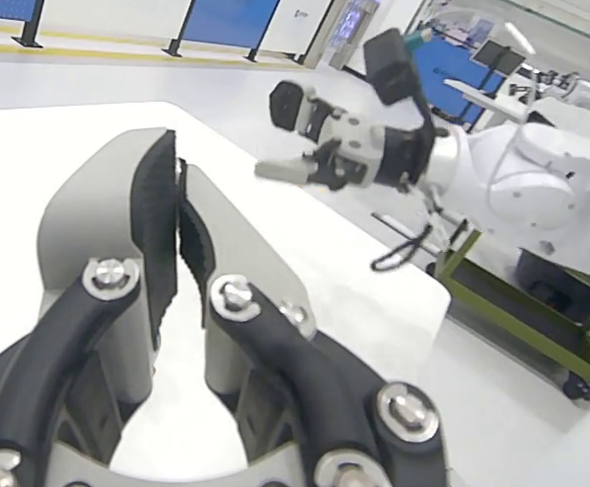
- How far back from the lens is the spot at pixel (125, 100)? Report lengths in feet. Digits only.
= 7.6
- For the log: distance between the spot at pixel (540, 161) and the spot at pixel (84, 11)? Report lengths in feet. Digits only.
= 9.5
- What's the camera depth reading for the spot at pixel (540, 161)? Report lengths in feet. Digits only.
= 1.5
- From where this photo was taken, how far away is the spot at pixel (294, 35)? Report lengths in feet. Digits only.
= 16.1
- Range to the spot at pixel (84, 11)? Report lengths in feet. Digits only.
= 8.4
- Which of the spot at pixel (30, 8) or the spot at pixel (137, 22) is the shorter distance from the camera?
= spot at pixel (30, 8)
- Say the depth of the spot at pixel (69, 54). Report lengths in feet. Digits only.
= 7.8
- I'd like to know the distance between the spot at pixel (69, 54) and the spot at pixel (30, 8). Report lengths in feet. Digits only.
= 1.1
